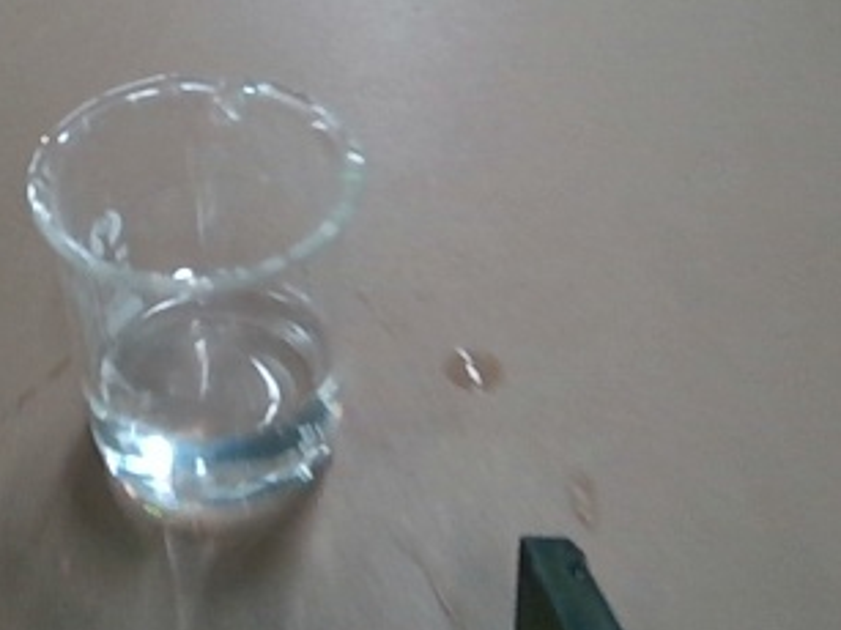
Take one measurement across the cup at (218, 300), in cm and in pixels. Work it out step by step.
True size ≈ 5.6 cm
Edges: (64, 285), (333, 312)
Size in the image = sqrt((333 - 64)^2 + (312 - 285)^2) = 270 px
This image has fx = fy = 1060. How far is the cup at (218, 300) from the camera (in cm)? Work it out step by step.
Distance from the camera = focal length * true size / size in the image = 1060 * 5.6 / 270 = 22.0 cm
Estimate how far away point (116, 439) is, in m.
0.19
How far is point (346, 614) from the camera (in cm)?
16.3
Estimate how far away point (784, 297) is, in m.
0.22
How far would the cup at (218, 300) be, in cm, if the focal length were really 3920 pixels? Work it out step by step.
Distance from the camera = focal length * true size / size in the image = 3920 * 5.6 / 270 = 81.3 cm
